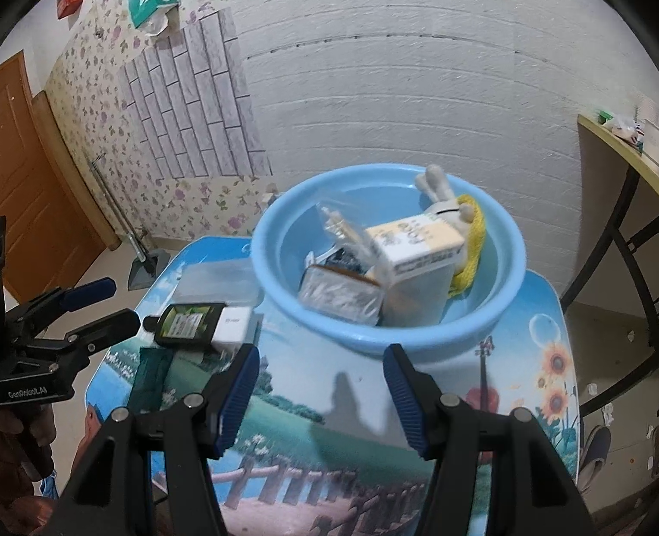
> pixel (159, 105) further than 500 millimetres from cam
yes
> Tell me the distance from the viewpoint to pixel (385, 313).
202 millimetres
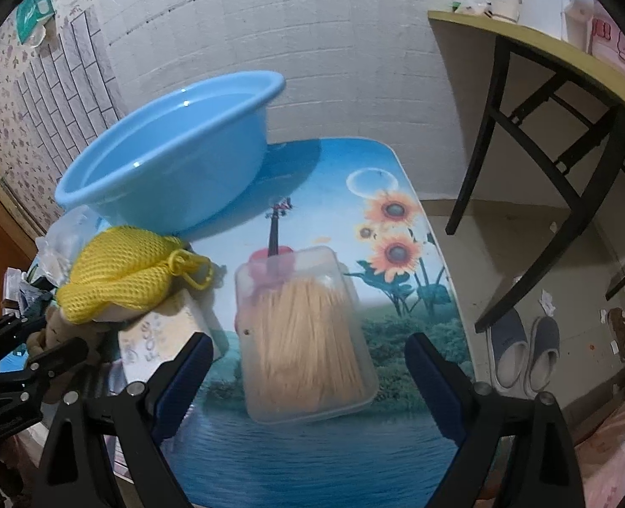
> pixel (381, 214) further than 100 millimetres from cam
yes
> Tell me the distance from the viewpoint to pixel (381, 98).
590 millimetres
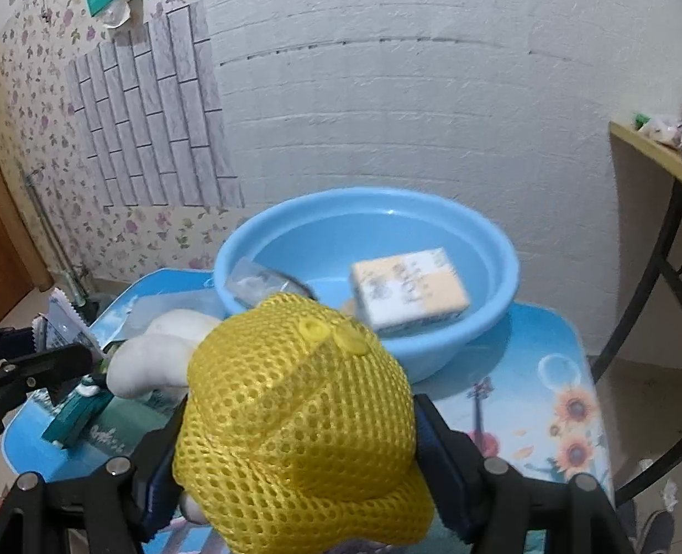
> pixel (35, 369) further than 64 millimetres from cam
yes
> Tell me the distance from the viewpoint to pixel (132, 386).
100 millimetres
